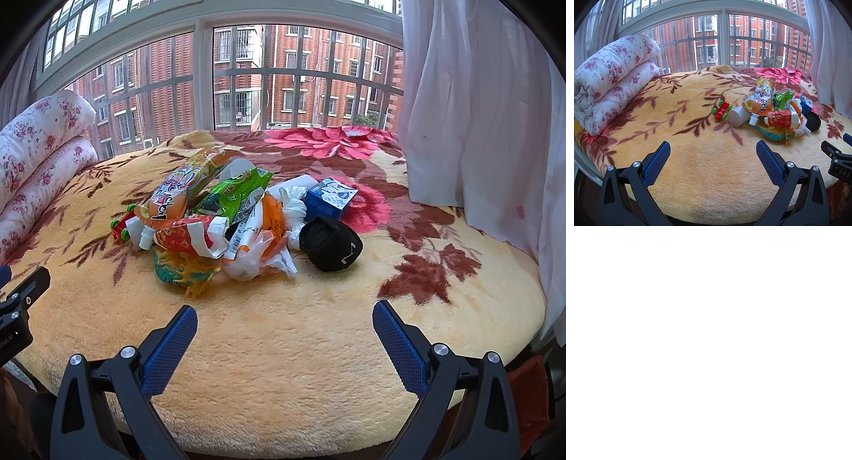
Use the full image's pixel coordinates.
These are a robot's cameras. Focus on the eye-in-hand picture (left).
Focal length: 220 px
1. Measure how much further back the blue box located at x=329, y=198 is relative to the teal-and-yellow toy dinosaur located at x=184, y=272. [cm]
Approx. 8cm.
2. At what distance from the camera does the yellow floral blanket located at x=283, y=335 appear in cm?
Approx. 17cm.
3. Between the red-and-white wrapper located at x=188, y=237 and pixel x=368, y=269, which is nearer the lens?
The red-and-white wrapper located at x=188, y=237.
